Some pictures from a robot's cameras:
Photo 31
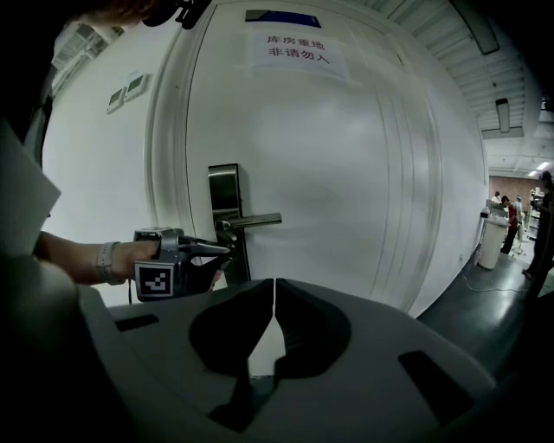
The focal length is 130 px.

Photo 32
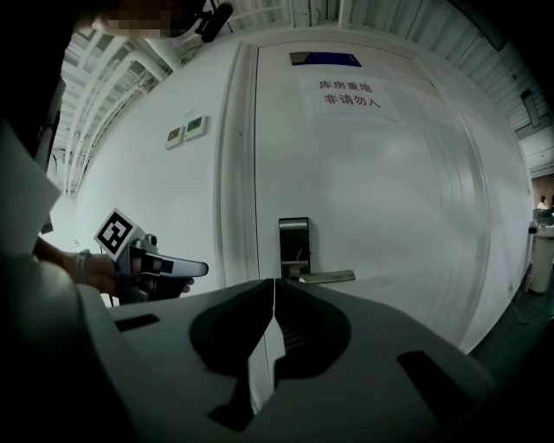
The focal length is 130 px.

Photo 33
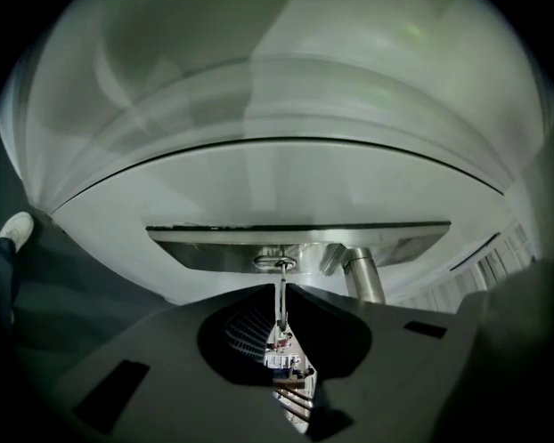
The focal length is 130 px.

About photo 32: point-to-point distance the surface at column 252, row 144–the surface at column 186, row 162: 9.6 inches
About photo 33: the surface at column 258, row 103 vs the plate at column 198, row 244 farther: The plate at column 198, row 244
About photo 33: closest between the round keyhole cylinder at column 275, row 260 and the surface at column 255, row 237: The surface at column 255, row 237
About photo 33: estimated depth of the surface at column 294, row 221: 3.7 inches
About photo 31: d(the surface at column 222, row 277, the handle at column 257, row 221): 8.6 inches
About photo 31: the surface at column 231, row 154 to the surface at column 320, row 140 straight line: 8.8 inches
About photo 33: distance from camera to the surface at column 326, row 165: 2.4 inches
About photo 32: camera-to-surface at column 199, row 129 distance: 14.3 inches
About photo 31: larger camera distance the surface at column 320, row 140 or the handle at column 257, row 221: The surface at column 320, row 140
